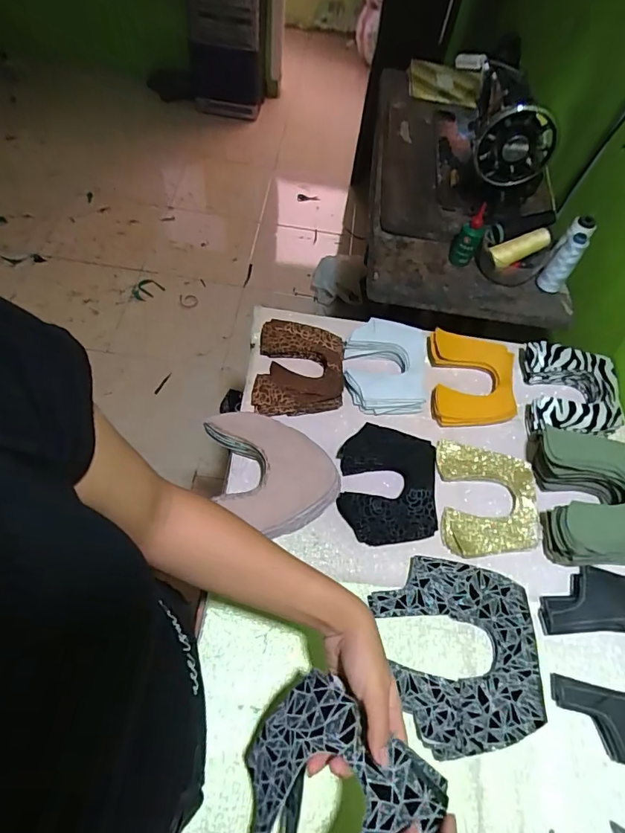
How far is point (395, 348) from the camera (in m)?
0.704
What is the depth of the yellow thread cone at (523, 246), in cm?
85.1
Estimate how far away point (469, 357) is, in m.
0.712
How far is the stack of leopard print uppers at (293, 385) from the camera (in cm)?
71.4
